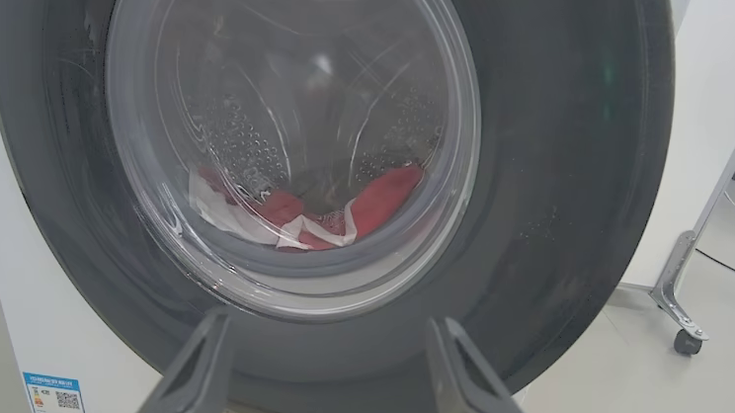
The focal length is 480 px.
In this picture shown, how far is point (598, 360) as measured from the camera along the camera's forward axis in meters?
0.993

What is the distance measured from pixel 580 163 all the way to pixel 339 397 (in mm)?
223

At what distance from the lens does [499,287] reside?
0.306m

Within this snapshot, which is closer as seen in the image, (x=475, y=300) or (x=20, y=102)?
(x=475, y=300)

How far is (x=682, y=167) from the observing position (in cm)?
107.9

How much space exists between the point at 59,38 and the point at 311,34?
0.197m

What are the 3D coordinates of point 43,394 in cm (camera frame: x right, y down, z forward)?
(-38.4, 22.0, 51.8)

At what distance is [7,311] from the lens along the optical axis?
0.480m

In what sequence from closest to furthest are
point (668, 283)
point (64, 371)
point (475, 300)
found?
point (475, 300)
point (64, 371)
point (668, 283)

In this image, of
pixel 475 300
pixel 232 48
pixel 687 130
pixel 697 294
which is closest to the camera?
pixel 475 300

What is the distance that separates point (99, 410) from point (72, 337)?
10.8 centimetres

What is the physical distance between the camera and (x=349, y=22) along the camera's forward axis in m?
0.425

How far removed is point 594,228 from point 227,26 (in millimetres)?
337

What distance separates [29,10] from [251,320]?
0.926ft

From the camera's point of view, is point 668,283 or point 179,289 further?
point 668,283

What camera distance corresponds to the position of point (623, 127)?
25.0cm

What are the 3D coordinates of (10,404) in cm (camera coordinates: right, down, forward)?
(-51.0, 27.8, 61.5)

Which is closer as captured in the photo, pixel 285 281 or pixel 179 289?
pixel 179 289

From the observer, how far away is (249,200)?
49.5cm

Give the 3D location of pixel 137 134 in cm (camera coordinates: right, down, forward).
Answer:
(-20.8, -6.5, 43.9)

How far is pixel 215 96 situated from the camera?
1.498 ft

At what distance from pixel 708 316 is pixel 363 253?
1255 mm

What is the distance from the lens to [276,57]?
445 millimetres
